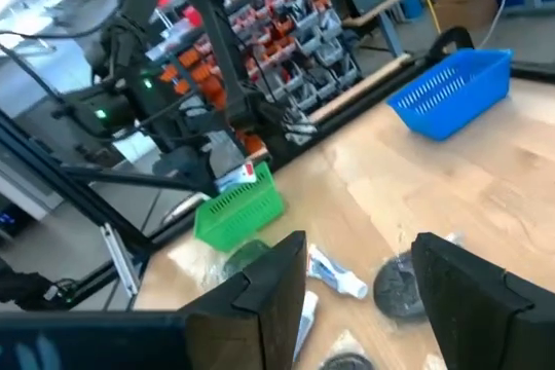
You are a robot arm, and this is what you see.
Q: Down or up in the picture: which way must the green tray near (248, 206) go to end up at the small white tube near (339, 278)?
[A] down
[B] up
A: A
Q: Would going 39 cm forward take the gripper's fingertips beyond the small white tube?
[A] No
[B] Yes
A: B
Q: Relative to the small white tube, tell me if the green tray near (248, 206) is right or left in the image.
[A] left
[B] right
A: A
Q: Moving the gripper 63 cm ahead, are its fingertips left short of the green tray near (248, 206)?
[A] Yes
[B] No
A: B
